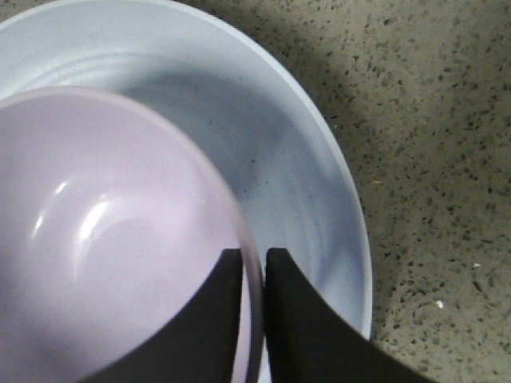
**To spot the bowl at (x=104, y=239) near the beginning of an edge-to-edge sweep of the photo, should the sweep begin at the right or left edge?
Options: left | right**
left

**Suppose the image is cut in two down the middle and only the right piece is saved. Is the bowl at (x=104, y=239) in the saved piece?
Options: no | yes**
no

